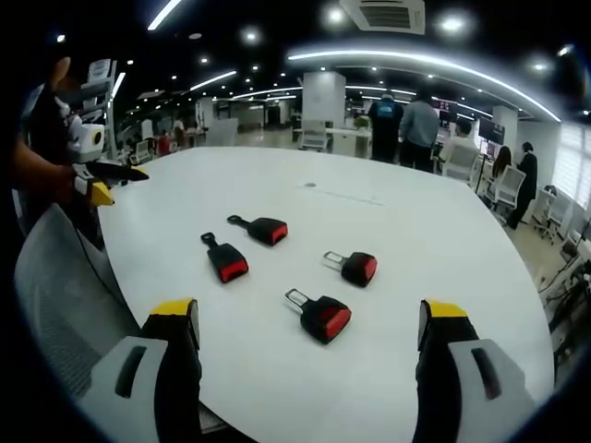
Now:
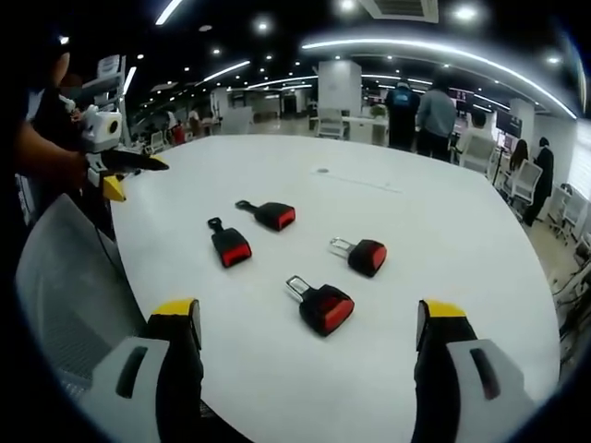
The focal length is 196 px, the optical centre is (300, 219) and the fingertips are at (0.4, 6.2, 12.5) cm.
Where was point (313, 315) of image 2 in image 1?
[314, 325]
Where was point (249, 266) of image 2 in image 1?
[246, 280]
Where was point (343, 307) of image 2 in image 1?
[342, 316]
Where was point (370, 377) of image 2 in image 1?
[371, 378]
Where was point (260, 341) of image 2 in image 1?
[264, 351]
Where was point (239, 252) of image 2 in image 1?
[237, 267]
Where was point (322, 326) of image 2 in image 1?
[324, 334]
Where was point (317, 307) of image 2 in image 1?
[317, 318]
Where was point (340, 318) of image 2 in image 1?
[339, 327]
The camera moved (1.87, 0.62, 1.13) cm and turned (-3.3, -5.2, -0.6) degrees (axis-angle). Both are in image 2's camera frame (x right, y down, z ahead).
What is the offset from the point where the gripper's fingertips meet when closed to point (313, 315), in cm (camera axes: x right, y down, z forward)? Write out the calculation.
Match in image 1: (314, 325)
Lens distortion: significant, but it mostly cancels in the depth
Corrected for the turn = (314, 325) rotated by (3.3, 5.2, 0.6) degrees = (330, 312)
Shift in x = 330 - 313 = 17 px
Pixels from centre = 330 - 300 = 30 px
Depth = (focal length * move right - pixels from centre * move ahead) / shift = (196 * 1.87 - 30 * 1.13) / 17 = (366.52 - 33.9) / 17 = 332.62 / 17 = 19.6 cm
Right of the camera ~ 1.4 cm
Down from the camera ~ 10.6 cm
Offset = (right, down, depth) - fingertips = (1.4, 10.6, 19.6) - (0.4, 6.2, 12.5) = (1.0, 4.4, 7.1) cm
Between the fingers? no
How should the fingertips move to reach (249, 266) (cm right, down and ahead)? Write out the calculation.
Match in image 1: (246, 280)
Lens distortion: too large to triangulate
Depth ~ 28.4 cm
Right of the camera ~ -7.7 cm
Down from the camera ~ 7.2 cm
Offset = (right, down, depth) - fingertips = (-7.7, 7.2, 28.4) - (0.4, 6.2, 12.5) = (-8.1, 1.0, 15.9) cm
Between the fingers? no
